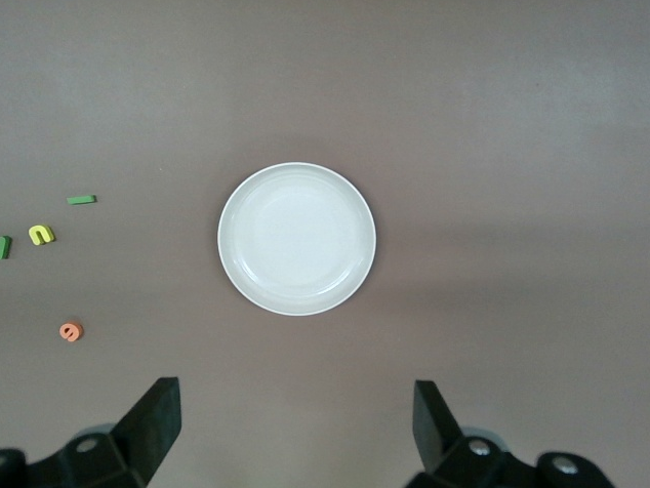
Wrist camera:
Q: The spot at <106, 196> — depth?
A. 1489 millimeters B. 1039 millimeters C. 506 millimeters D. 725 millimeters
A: C
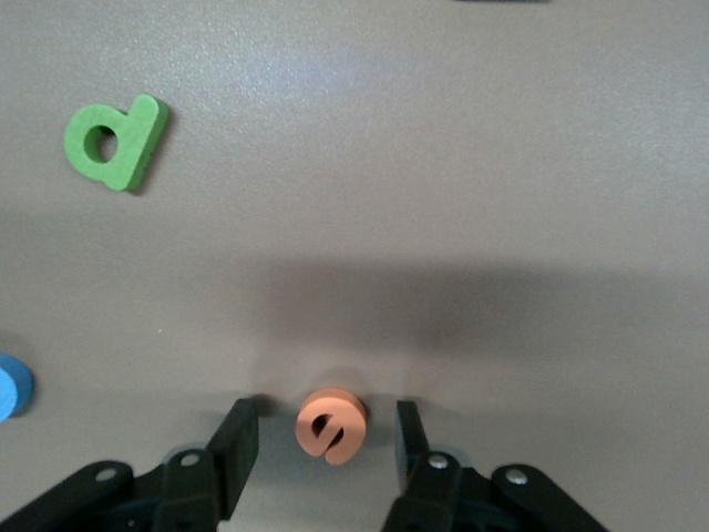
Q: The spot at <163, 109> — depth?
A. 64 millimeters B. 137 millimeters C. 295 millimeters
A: B
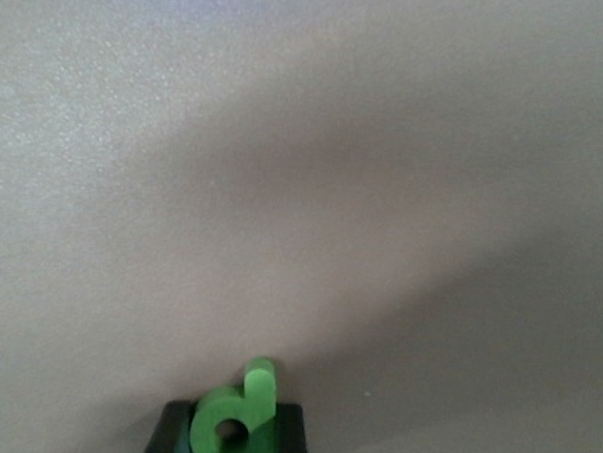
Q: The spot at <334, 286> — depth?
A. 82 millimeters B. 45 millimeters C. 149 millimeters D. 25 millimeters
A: C
